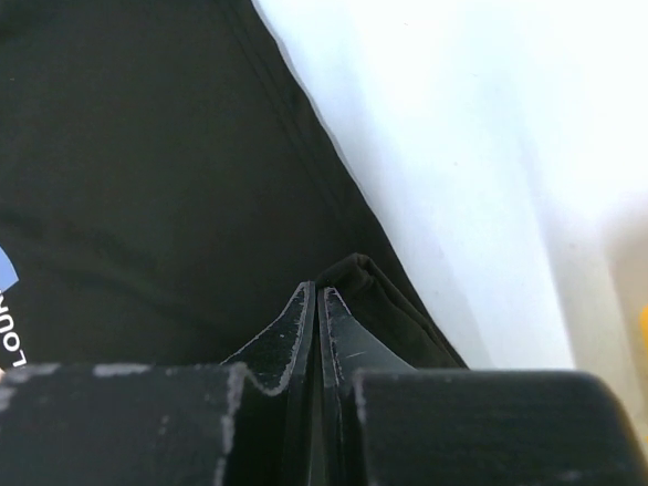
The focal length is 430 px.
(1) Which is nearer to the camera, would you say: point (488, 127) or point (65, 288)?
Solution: point (488, 127)
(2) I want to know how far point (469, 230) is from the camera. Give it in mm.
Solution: 195mm
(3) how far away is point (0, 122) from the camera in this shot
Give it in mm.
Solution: 274mm
